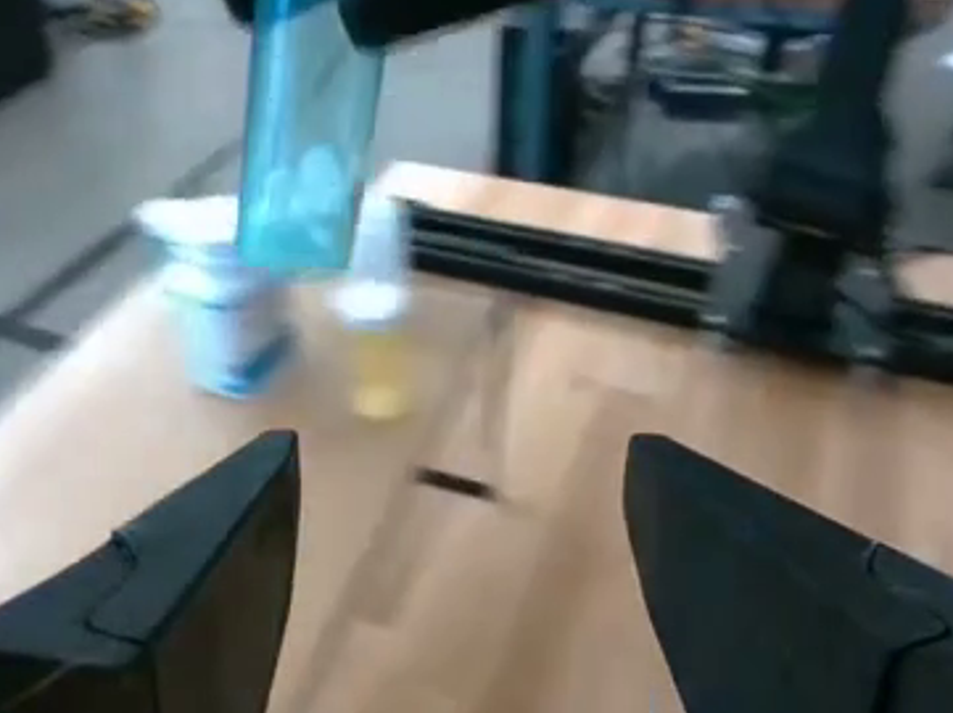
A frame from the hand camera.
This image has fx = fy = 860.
To make space for a caption beside the small vial at (378, 347), away from the white jar at (212, 320), should the image be padded on the right or left edge? Right
Would a robot that believes the white jar at (212, 320) is further left than the small vial at (378, 347) in this view be mistaken? No
